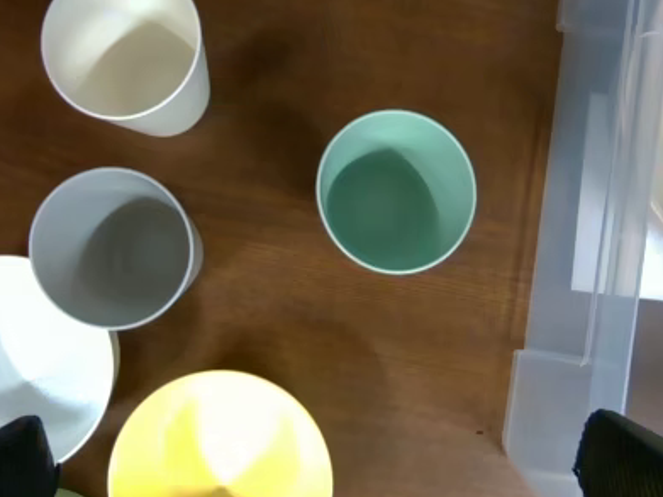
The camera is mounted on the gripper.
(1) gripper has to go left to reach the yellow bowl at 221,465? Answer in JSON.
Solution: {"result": true}
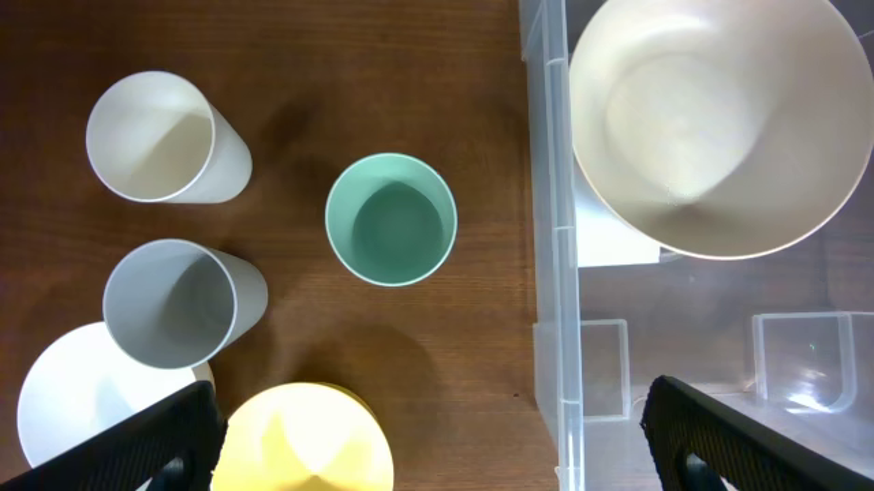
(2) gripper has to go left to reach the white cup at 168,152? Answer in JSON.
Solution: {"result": true}
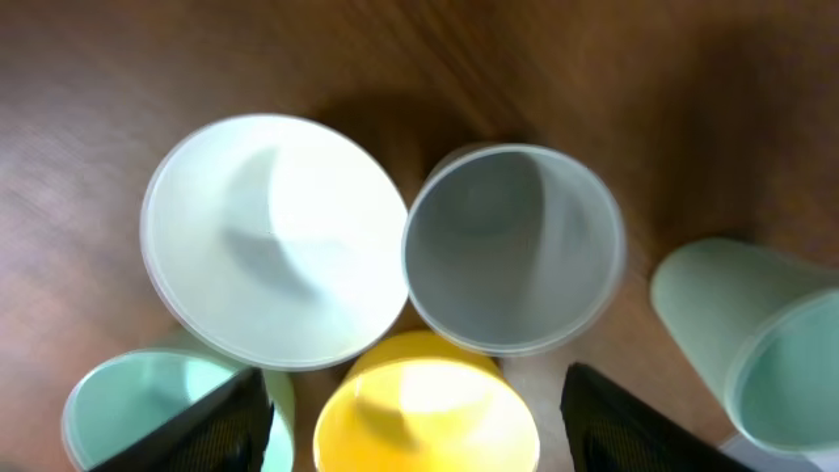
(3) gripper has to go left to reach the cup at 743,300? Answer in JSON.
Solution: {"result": false}
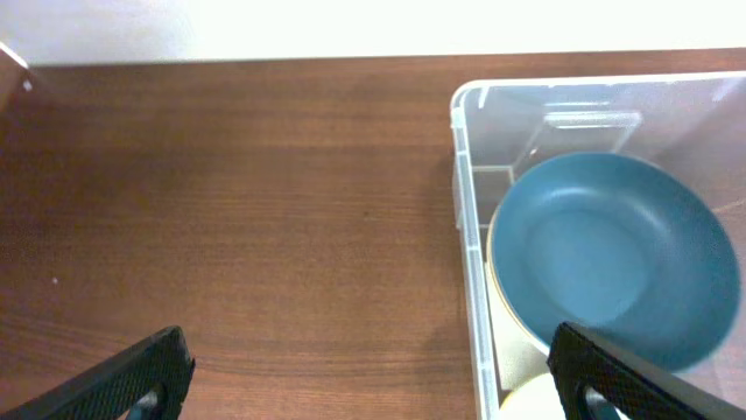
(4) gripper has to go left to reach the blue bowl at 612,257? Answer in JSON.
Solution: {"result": false}
